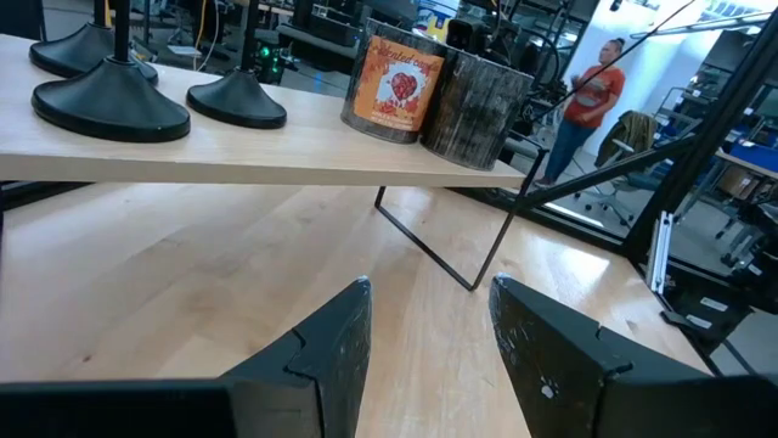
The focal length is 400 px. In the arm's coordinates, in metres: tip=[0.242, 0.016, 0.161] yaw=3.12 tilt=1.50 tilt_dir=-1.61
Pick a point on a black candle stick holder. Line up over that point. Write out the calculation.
Black candle stick holder: at (234, 101)
Going straight down, the gripper lands: below the image
Error right in the image ~ -0.119 m
Error up in the image ~ 0.176 m
Image right, in the arm's axes = (cos(yaw), sin(yaw)) = (cos(3.12), sin(3.12)) = (-1.000, 0.022)
Image up, in the arm's axes = (-sin(yaw), cos(yaw)) = (-0.022, -1.000)
Move = error right * image right + error up * image up = -0.119 * (-1.000, 0.022) + 0.176 * (-0.022, -1.000) = (0.115, -0.179) m
Goal = tip + move = (0.242, 0.016) + (0.115, -0.179) = (0.357, -0.163) m
Length of the move = sqrt(0.115**2 + (-0.179)**2) = 0.213 m
Already lined up (within 0.02 m)? 0.213 >= 0.02, so no
